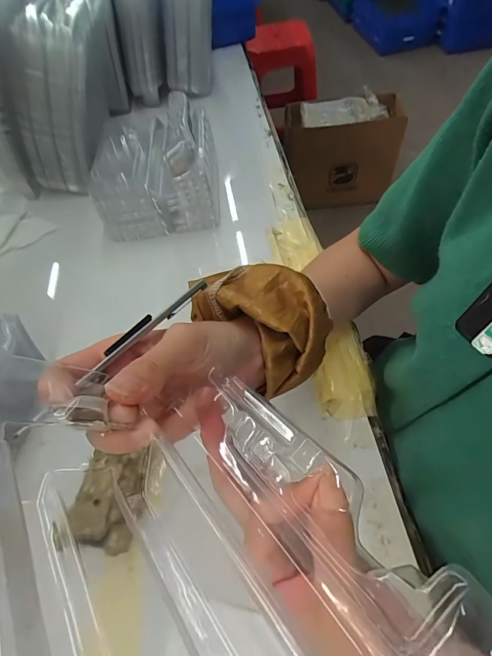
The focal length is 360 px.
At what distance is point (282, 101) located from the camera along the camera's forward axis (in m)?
1.78

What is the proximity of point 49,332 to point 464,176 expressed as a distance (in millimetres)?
578

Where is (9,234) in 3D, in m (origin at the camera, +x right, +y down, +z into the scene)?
(-0.325, -0.128, 0.500)

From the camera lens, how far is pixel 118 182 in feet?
1.41

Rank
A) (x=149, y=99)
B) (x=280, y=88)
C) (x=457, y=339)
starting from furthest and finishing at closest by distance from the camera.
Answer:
(x=280, y=88), (x=149, y=99), (x=457, y=339)

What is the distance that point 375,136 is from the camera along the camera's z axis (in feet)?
4.39

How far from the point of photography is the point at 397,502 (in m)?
0.29

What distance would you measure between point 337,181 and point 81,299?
117.2cm

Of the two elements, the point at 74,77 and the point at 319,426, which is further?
the point at 74,77

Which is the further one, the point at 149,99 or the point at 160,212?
the point at 149,99

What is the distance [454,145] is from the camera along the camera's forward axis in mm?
228

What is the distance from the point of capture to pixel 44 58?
1.276 feet

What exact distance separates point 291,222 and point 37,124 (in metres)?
0.34

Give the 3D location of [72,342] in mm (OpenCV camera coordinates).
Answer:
(-285, 23, 600)

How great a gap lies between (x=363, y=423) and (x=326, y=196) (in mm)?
1317

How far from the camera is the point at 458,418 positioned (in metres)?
0.21

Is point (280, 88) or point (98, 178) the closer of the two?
point (98, 178)

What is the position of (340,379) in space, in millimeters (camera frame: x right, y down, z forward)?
(89, 48, 341)

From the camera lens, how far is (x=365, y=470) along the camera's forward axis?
30.1 centimetres

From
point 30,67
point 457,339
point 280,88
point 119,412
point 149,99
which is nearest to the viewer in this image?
point 119,412

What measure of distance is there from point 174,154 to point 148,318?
276 millimetres

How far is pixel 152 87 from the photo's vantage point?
2.105 ft

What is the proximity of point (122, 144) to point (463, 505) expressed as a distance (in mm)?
535
